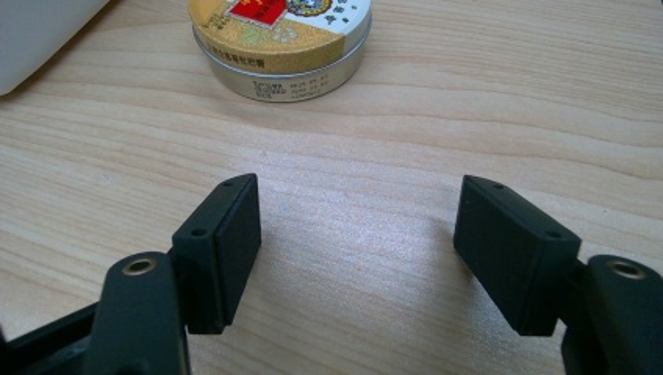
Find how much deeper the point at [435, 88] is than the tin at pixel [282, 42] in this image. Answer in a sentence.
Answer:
That's about 2.2 cm.
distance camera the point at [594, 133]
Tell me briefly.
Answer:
Approximately 12.9 cm.
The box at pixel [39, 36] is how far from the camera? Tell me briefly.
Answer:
Maybe 13.1 cm.
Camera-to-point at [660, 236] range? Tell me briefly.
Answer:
10.9 cm.
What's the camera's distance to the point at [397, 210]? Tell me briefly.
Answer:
Close to 11.3 cm.
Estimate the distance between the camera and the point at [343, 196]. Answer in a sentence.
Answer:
I'd estimate 11.5 cm.
